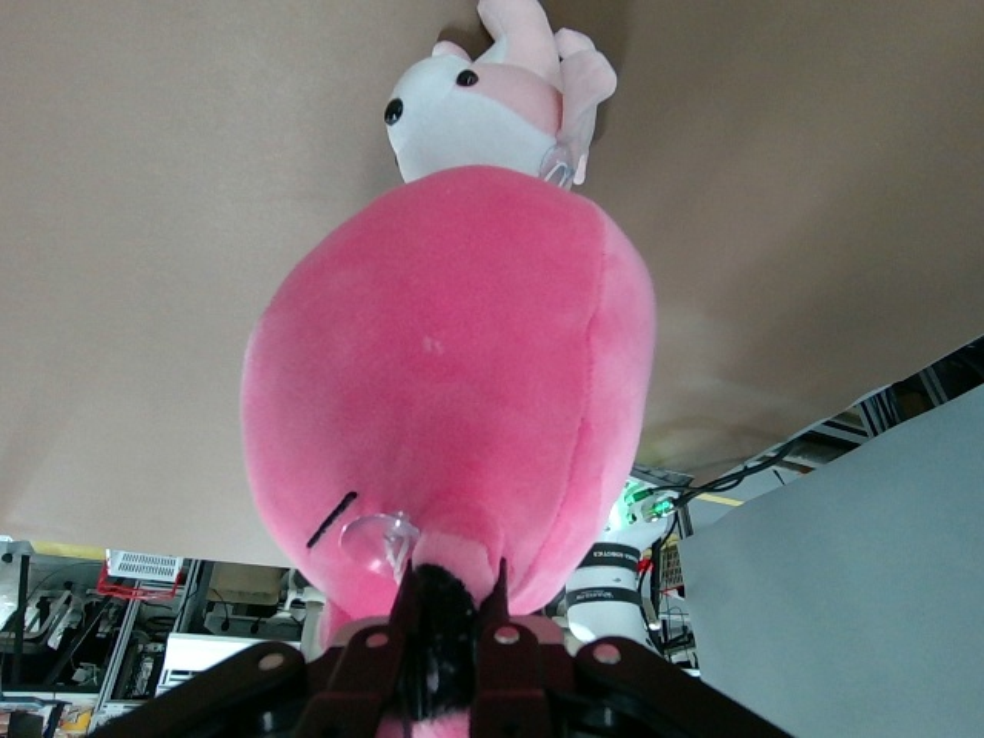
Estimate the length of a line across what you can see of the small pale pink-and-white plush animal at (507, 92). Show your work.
True size ≈ 11.5 cm
Edges: (393, 88), (611, 96)
Size in the image = √((611 - 393)² + (96 - 88)²) = 218 px
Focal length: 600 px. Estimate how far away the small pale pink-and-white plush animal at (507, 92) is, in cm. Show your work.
Depth = focal length · true size / size in the image = 600 · 11.5 / 218 = 31.7 cm
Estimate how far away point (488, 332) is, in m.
0.17
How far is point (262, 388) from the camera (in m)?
0.18
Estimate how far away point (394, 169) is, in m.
0.49
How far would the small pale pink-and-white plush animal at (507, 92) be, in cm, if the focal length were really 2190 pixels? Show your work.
Depth = focal length · true size / size in the image = 2190 · 11.5 / 218 = 115.5 cm
